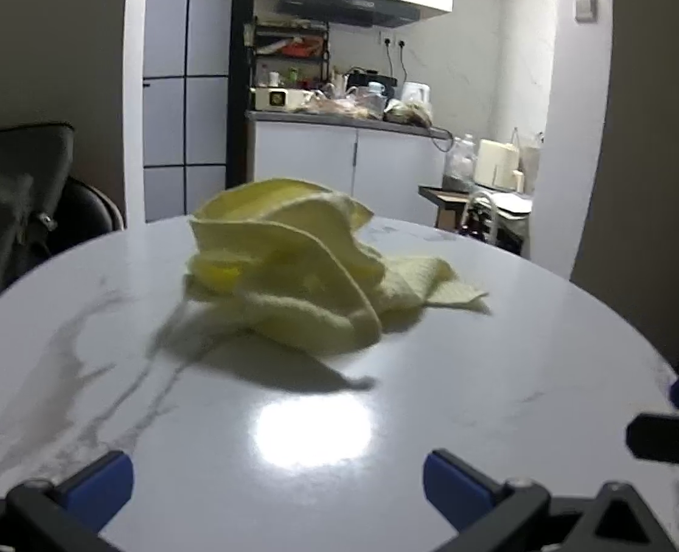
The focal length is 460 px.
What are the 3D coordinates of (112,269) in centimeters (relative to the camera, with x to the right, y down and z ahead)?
(-19.3, -1.0, 35.1)

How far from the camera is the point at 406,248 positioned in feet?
1.598

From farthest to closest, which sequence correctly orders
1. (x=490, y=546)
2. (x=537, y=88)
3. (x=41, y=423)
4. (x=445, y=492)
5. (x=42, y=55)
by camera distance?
1. (x=537, y=88)
2. (x=42, y=55)
3. (x=41, y=423)
4. (x=445, y=492)
5. (x=490, y=546)

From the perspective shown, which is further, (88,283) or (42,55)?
(42,55)

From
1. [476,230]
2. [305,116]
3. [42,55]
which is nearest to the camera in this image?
[42,55]

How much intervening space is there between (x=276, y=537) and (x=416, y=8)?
247.9 cm

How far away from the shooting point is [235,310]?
306 millimetres

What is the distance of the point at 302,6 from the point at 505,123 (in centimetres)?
140.7

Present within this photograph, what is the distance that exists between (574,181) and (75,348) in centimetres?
129.8

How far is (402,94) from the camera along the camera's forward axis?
7.793 feet

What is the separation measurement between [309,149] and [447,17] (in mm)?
1401

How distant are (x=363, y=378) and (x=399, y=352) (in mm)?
41

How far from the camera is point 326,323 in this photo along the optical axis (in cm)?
24.6

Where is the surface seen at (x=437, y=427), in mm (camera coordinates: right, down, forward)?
(50, 74, 213)

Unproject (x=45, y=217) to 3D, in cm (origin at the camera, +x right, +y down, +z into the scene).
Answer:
(-45.7, -11.1, 60.1)

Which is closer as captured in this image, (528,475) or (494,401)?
(528,475)

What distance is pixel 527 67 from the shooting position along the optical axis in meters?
2.362

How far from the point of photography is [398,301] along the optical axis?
31.7 centimetres

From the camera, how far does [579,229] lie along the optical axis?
115.1 cm

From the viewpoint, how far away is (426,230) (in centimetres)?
57.5

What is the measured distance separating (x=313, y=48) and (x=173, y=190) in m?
1.161

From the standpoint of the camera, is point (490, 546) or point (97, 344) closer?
point (490, 546)

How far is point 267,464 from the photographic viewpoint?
17.6 centimetres
